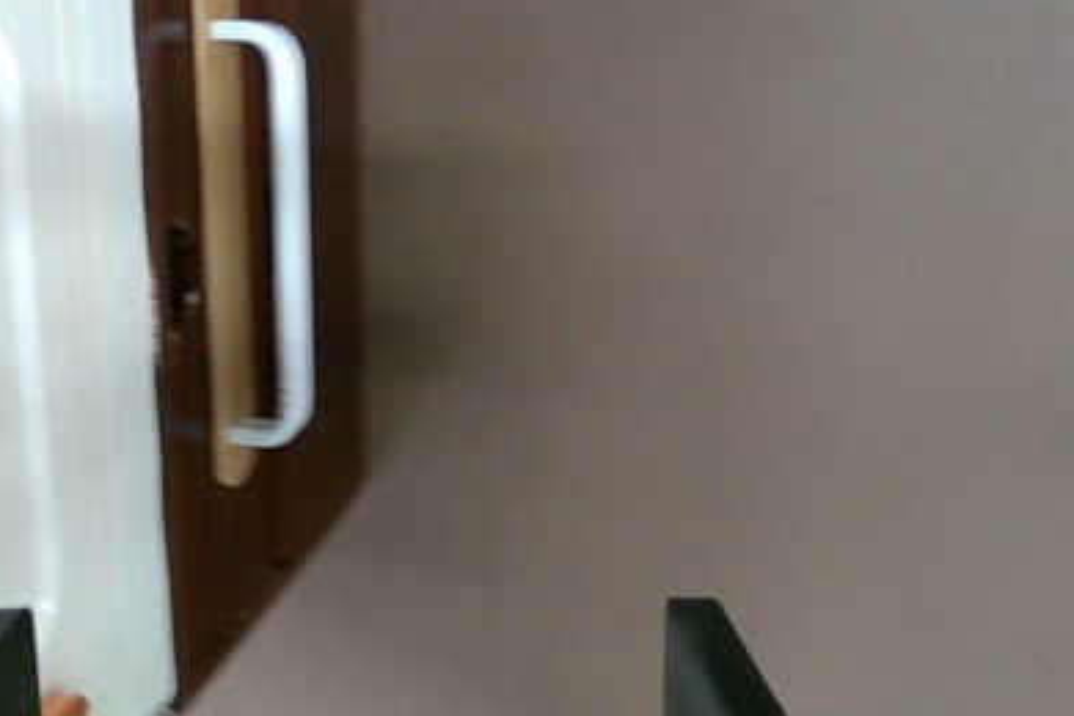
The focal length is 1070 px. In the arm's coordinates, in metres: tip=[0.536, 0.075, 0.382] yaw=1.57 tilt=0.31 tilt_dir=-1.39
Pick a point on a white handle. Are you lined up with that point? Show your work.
White handle: pixel (290, 130)
Going straight down, the gripper lands at: (634, 163)
Gap right in the picture ≈ -0.110 m
Gap up in the picture ≈ 0.034 m
Picture right, in the arm's axes = (cos(yaw), sin(yaw)) = (cos(1.57), sin(1.57)) = (0.001, 1.000)
Picture up, in the arm's axes = (-sin(yaw), cos(yaw)) = (-1.000, 0.001)
Move = gap right × picture right + gap up × picture up = -0.110 × (0.001, 1.000) + 0.034 × (-1.000, 0.001) = (-0.034, -0.110) m
Goal = tip + move = (0.536, 0.075) + (-0.034, -0.110) = (0.502, -0.035) m
Distance to move = √((-0.034)² + (-0.110)²) = 0.115 m
Lined up (within 0.02 m)? 0.115 ≥ 0.02, so no
